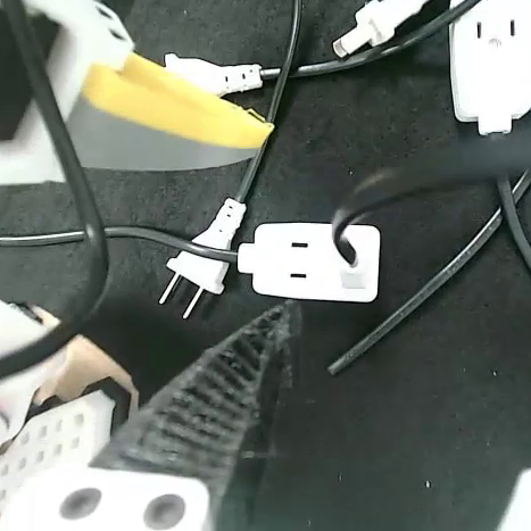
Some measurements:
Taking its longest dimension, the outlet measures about 5.7 centimetres.
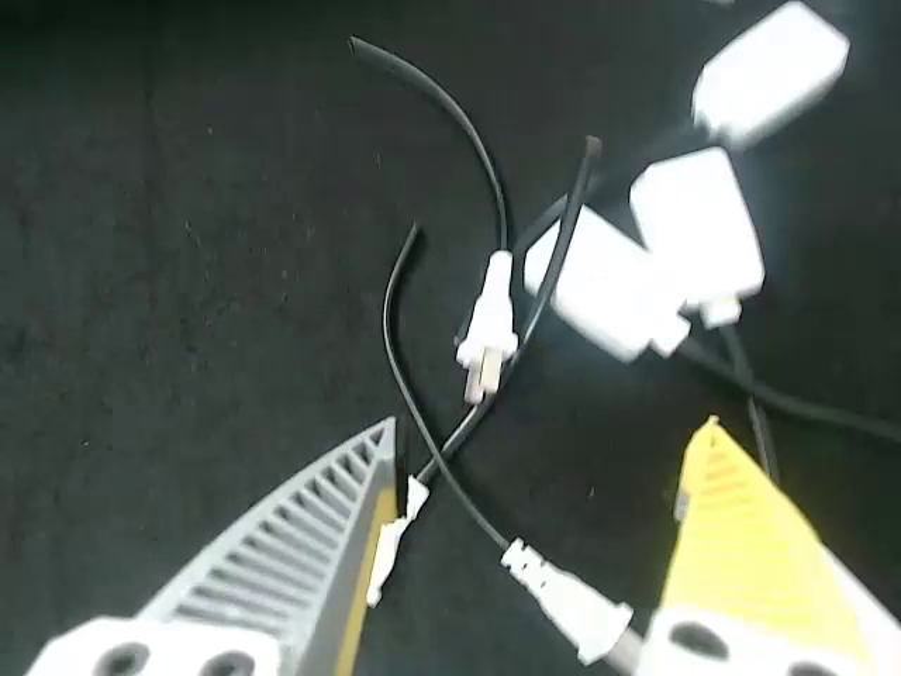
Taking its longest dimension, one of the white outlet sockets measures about 5.9 centimetres.
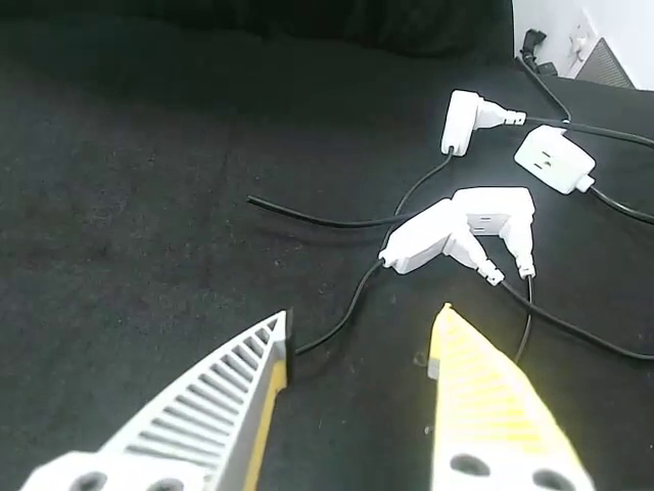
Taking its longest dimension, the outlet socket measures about 5.6 centimetres.
